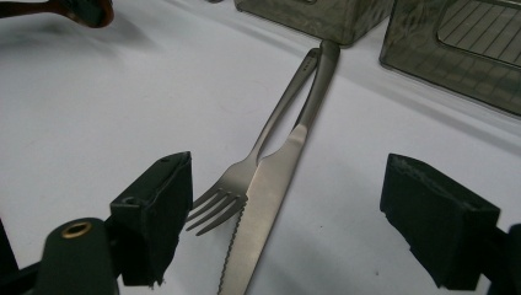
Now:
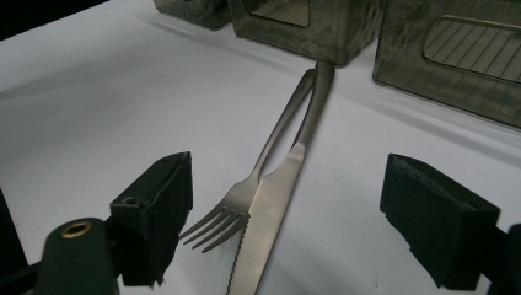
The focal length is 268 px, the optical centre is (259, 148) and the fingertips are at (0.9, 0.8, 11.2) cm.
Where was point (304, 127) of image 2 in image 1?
[306, 109]
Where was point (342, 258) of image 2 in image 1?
[342, 245]
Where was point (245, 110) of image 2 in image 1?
[244, 87]
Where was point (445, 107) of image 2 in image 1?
[453, 94]
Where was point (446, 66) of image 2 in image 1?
[459, 50]
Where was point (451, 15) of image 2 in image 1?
out of view
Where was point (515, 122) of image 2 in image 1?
out of view
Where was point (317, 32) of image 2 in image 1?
[324, 9]
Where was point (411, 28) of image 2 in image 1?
[425, 7]
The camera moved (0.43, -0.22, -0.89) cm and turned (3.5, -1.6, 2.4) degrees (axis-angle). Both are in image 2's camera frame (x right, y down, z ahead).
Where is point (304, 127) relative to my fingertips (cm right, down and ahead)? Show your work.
In image 1: (306, 109)
Lens distortion: small
With the camera's turn undone = (306, 109) rotated by (-3.5, 1.6, -2.4) degrees = (312, 123)
Parallax in x = 312 - 304 = 8 px, too small to triangulate
Depth: about 19.9 cm
Right of the camera = (x - centre x) * depth / focal length = (304 - 259) * 19.9 / 268 = 3.3 cm
Down from the camera = (y - centre y) * depth / focal length = (127 - 148) * 19.9 / 268 = -1.6 cm
Offset = (right, down, depth) - fingertips = (3.3, -1.6, 19.9) - (0.9, 0.8, 11.2) = (2.4, -2.4, 8.7) cm
If I closed now, would that point be between the fingertips? no
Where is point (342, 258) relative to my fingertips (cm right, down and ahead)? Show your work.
In image 1: (342, 245)
Lens distortion: small
With the camera's turn undone = (342, 245) rotated by (-3.5, 1.6, -2.4) degrees = (357, 261)
Parallax in x = 357 - 342 = 15 px
Pixels from centre = 357 - 259 = 98 px
Depth = (focal length * move right - pixels from centre * move ahead) / parallax = (268 * 0.43 - 98 * (-0.89)) / 15 = (115.24 - (-87.22)) / 15 = 202.46 / 15 = 13.5 cm
Right of the camera = (x - centre x) * depth / focal length = (342 - 259) * 13.5 / 268 = 4.2 cm
Down from the camera = (y - centre y) * depth / focal length = (258 - 148) * 13.5 / 268 = 5.5 cm
Offset = (right, down, depth) - fingertips = (4.2, 5.5, 13.5) - (0.9, 0.8, 11.2) = (3.3, 4.7, 2.3) cm
If I closed now, would that point be between the fingertips? no
